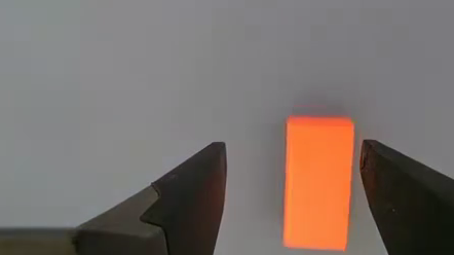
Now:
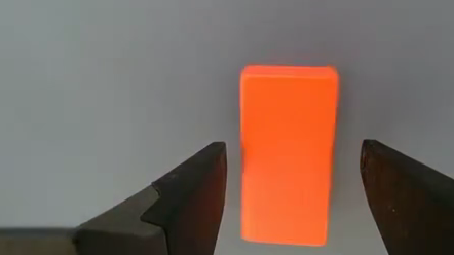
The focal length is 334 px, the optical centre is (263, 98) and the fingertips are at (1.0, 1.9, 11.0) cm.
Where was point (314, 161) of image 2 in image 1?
[340, 185]
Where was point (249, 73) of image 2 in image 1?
[291, 121]
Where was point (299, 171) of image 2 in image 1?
[330, 191]
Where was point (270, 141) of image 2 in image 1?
[308, 170]
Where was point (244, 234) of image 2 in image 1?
[285, 242]
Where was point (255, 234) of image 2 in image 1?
[292, 241]
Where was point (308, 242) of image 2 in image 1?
[332, 246]
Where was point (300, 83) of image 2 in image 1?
[330, 130]
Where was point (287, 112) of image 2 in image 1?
[320, 149]
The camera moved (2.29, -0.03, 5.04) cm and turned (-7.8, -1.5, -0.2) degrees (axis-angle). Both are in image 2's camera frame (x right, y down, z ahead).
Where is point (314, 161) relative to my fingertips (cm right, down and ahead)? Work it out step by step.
Same point in image 1: (340, 185)
Lens distortion: small
Without the rotation = (340, 185) rotated by (7.8, 1.5, 0.2) degrees = (347, 138)
Disparity in x = 347 - 314 = 33 px
Pixels from centre = 347 - 263 = 84 px
Depth = (focal length × move right - pixels from centre × move ahead) / disparity = (334 × 2.29 - 84 × 5.04) / 33 = (764.86 - 423.36) / 33 = 341.5 / 33 = 10.3 cm
Right of the camera = (x - centre x) × depth / focal length = (314 - 263) × 10.3 / 334 = 1.6 cm
Down from the camera = (y - centre y) × depth / focal length = (161 - 98) × 10.3 / 334 = 1.9 cm
Offset = (right, down, depth) - fingertips = (1.6, 1.9, 10.3) - (1.0, 1.9, 11.0) = (0.6, 0.0, -0.7) cm
Would the fingertips close on that exact spot? yes
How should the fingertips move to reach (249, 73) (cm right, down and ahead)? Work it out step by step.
Same point in image 1: (291, 121)
Lens distortion: small
Without the rotation = (291, 121) rotated by (7.8, 1.5, 0.2) degrees = (300, 76)
Disparity in x = 300 - 249 = 51 px
Pixels from centre = 300 - 263 = 37 px
Depth = (focal length × move right - pixels from centre × move ahead) / disparity = (334 × 2.29 - 37 × 5.04) / 51 = (764.86 - 186.48) / 51 = 578.38 / 51 = 11.3 cm
Right of the camera = (x - centre x) × depth / focal length = (249 - 263) × 11.3 / 334 = -0.5 cm
Down from the camera = (y - centre y) × depth / focal length = (73 - 98) × 11.3 / 334 = -0.8 cm
Offset = (right, down, depth) - fingertips = (-0.5, -0.8, 11.3) - (1.0, 1.9, 11.0) = (-1.5, -2.7, 0.3) cm
Would the fingertips close on that exact spot? no
